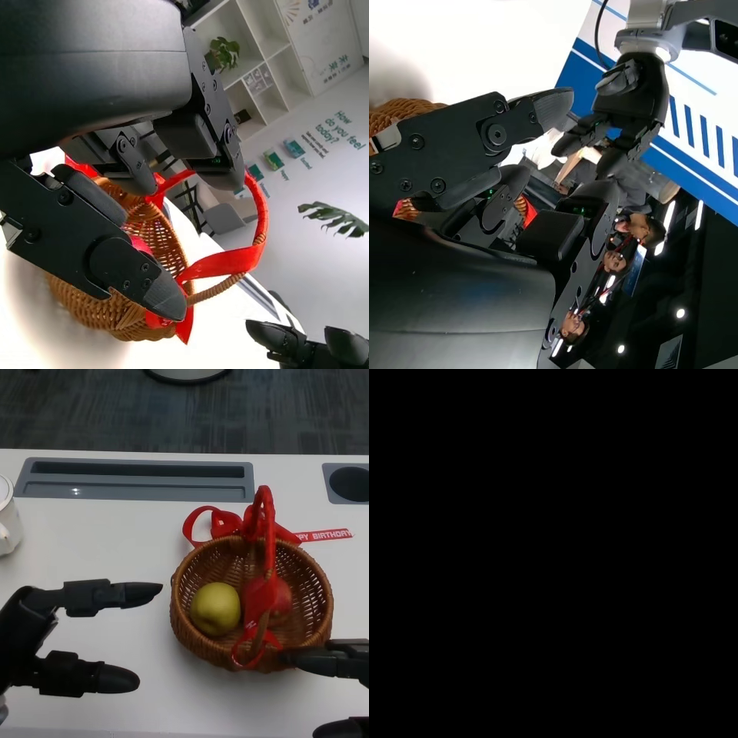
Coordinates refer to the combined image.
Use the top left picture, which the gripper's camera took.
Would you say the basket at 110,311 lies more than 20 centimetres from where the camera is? Yes
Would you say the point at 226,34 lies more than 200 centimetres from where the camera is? Yes
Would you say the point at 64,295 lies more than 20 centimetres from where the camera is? Yes
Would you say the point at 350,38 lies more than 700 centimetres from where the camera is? No
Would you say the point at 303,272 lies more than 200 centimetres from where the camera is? Yes
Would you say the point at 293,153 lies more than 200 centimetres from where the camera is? Yes
